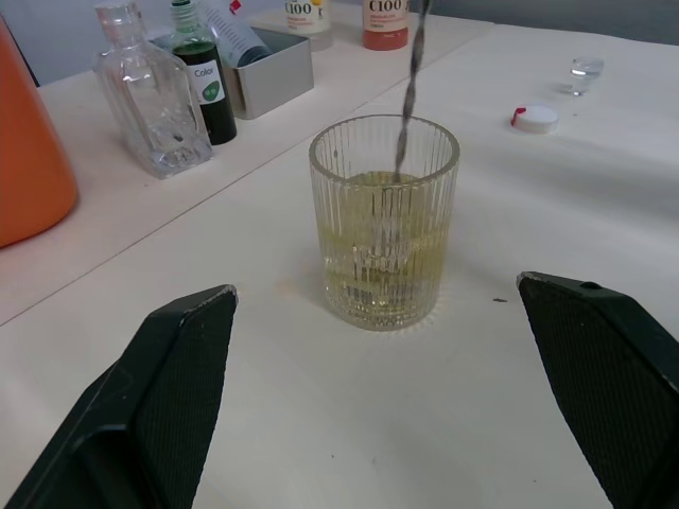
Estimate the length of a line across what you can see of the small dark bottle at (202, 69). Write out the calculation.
Physical size ~ 3.0 cm
Edge pixels: (189, 75), (221, 62)
Apparent size = sqrt((221 - 189)**2 + (75 - 62)**2) = 35 px
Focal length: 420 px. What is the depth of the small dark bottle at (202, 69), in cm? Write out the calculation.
Depth = focal length * physical size / apparent size = 420 * 3.0 / 35 = 36.0 cm
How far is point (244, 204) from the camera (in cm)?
33.1
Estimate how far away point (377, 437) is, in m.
0.186
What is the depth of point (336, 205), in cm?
19.0
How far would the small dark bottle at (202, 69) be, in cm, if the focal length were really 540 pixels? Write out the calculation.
Depth = focal length * physical size / apparent size = 540 * 3.0 / 35 = 46.3 cm
